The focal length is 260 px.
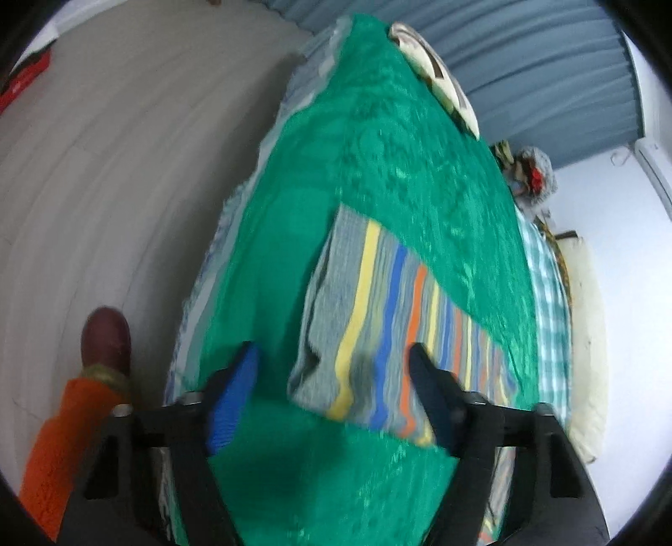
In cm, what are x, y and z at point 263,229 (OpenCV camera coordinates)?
(-3.3, -2.4, 11.8)

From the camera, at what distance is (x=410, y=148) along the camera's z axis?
0.195 meters

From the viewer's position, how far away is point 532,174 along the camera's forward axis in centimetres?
151.8

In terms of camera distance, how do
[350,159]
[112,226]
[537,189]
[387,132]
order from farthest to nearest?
[537,189]
[112,226]
[387,132]
[350,159]

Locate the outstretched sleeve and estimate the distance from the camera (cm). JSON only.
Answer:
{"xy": [378, 335], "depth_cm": 11.7}

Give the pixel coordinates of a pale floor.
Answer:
[104, 169]

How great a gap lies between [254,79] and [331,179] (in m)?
0.899

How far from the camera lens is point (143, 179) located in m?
0.421

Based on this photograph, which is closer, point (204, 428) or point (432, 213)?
point (204, 428)

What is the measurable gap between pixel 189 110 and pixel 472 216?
0.720 metres

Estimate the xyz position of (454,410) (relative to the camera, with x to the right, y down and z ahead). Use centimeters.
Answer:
(3.7, 4.0, 6.5)

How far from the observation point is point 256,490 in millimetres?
72

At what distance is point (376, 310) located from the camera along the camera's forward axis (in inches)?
4.75

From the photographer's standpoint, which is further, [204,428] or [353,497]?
[353,497]

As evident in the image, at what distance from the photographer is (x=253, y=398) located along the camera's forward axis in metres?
0.089

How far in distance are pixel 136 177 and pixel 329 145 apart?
513 millimetres

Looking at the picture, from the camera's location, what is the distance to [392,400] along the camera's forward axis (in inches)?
4.33

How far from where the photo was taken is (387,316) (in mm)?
124

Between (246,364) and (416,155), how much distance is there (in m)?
0.209
